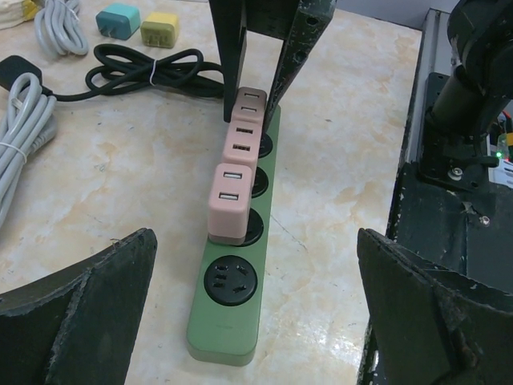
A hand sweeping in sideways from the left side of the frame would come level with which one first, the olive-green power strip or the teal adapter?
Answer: the teal adapter
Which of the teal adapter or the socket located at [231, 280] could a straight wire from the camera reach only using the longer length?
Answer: the teal adapter
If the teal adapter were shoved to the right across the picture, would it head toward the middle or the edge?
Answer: the middle
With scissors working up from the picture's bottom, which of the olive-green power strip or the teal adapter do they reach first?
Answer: the olive-green power strip
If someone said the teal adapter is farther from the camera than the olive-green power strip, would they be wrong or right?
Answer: right
